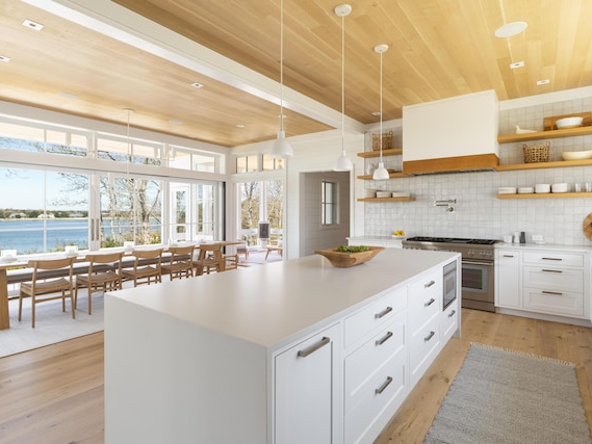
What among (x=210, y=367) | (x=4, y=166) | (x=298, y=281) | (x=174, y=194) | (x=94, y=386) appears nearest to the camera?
(x=210, y=367)

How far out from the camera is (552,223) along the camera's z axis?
14.2 ft

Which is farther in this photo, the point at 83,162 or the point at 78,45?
the point at 83,162

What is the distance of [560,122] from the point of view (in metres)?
4.05

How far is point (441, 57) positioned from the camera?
10.8ft

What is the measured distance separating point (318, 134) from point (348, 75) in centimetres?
266

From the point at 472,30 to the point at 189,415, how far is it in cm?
324

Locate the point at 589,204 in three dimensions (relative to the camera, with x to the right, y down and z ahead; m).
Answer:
(3.41, -0.21, 4.11)

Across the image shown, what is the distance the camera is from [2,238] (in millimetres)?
4516

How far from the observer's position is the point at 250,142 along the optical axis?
7188 mm

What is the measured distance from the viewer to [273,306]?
1.44m

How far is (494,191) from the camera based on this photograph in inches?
183

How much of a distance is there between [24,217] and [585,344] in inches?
265

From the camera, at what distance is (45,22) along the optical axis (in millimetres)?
2570

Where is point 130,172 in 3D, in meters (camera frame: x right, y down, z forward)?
(-2.79, -0.84, 5.75)

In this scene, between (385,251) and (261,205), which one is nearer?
(385,251)

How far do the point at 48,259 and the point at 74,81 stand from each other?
1988mm

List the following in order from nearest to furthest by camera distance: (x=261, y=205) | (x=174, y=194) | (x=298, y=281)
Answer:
(x=298, y=281)
(x=174, y=194)
(x=261, y=205)

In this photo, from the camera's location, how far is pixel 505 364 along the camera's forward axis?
9.21ft

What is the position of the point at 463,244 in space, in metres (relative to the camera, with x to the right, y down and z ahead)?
(2.04, 0.28, 4.28)

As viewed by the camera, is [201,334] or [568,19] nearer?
[201,334]

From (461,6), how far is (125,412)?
3.18m

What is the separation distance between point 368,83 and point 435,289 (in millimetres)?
2434
